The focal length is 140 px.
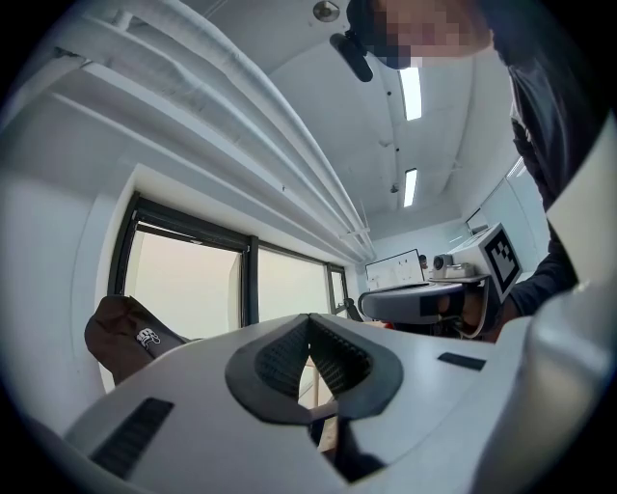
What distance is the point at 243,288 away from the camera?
102.0cm

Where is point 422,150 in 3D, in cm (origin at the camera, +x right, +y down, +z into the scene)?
(185.8, -157.7, 172.8)

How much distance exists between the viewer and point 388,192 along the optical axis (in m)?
2.75

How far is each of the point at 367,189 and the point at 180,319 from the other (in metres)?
3.21

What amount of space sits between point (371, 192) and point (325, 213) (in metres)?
2.03

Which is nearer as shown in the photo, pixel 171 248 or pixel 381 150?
pixel 171 248

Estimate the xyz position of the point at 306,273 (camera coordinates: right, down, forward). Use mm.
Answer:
(-20, 344, 1904)

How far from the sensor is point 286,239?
1306 millimetres

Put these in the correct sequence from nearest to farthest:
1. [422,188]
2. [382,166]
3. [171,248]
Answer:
[171,248], [382,166], [422,188]

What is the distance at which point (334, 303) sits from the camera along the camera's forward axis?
2392 millimetres

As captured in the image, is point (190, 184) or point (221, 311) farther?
point (221, 311)

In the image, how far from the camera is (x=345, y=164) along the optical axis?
2075 millimetres

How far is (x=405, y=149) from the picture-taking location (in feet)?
5.77

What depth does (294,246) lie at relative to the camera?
1.51m

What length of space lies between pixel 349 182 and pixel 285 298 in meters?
2.21

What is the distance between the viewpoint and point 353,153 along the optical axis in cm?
189.2

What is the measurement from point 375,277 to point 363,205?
165.2 centimetres
